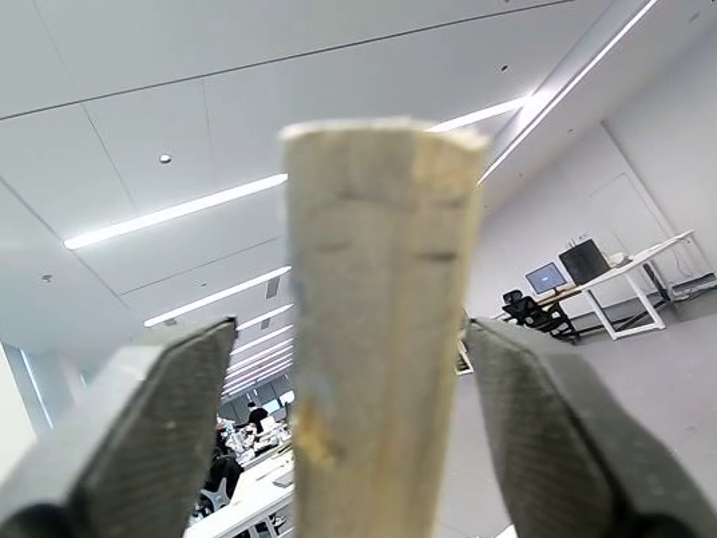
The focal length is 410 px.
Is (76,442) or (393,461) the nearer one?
(76,442)

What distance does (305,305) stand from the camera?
79 mm

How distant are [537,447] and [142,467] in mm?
66

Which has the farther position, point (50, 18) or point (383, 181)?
point (50, 18)

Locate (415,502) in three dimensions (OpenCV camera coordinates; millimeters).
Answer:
(12, 50, 83)

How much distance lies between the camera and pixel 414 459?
0.081 metres

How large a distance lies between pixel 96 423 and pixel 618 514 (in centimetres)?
7.7

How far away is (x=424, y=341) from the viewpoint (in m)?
0.078

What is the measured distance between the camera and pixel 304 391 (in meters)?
0.080

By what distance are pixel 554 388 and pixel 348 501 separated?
0.048 metres

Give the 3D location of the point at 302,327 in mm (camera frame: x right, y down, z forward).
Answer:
(-11, 12, 79)

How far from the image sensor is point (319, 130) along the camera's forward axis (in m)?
0.075

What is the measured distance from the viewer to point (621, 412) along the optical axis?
6.2 cm

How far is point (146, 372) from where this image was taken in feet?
0.220

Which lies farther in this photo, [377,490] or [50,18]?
[50,18]

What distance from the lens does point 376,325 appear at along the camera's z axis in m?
0.077
